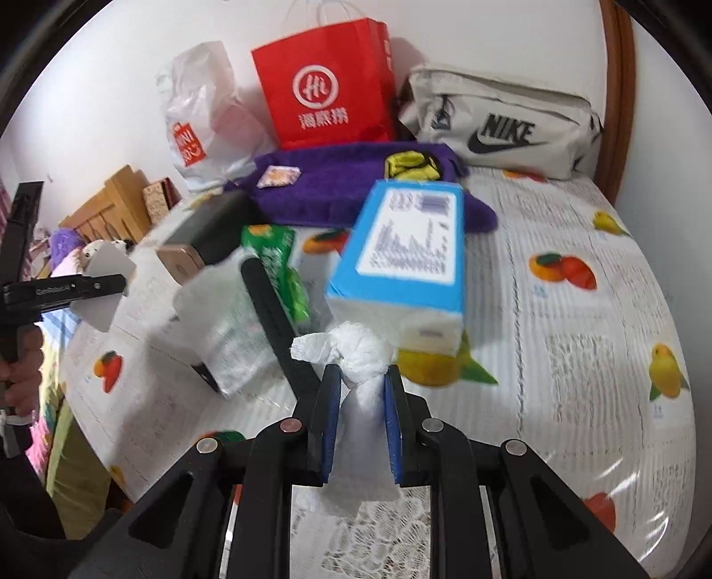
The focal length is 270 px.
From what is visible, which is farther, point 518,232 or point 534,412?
point 518,232

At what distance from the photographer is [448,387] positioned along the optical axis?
178 mm

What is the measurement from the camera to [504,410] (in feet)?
0.517

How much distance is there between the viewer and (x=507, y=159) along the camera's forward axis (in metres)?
0.361

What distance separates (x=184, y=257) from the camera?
25.1 centimetres

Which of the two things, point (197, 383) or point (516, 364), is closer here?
point (516, 364)

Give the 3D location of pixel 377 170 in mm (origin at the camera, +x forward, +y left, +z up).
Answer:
(406, -25, 213)

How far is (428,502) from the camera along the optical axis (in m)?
0.128

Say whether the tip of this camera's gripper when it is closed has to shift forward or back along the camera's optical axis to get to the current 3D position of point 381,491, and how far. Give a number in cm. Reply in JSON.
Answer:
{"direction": "back", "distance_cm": 3.6}

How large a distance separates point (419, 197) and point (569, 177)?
383mm

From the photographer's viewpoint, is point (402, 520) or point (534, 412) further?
point (534, 412)

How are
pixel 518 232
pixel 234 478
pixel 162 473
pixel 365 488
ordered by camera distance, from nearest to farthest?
pixel 234 478 < pixel 365 488 < pixel 162 473 < pixel 518 232

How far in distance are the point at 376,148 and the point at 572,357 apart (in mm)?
423

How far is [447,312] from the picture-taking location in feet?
0.512

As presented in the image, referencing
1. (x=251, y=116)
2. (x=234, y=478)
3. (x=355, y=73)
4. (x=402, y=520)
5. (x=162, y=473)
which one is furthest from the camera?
(x=251, y=116)

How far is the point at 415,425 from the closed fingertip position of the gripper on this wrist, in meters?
0.053

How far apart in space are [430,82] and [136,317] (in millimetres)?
572

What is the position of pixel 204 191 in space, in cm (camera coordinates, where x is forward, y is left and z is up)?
(52.3, 36.8, 25.9)

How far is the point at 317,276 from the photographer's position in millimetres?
271

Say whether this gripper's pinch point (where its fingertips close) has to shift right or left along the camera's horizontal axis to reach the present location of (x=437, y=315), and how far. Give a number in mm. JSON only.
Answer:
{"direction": "right", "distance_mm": 44}

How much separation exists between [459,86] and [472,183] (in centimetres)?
17.2

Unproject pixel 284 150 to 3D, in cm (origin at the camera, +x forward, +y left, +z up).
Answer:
(49.0, 16.2, 31.6)

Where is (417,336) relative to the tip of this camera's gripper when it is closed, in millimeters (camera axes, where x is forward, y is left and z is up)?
(55, -37, 13)

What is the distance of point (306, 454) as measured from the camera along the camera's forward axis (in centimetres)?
6.9

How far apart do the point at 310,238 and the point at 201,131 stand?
0.355 meters

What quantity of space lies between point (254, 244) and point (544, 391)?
27.4 centimetres

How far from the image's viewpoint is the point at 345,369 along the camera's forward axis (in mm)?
119
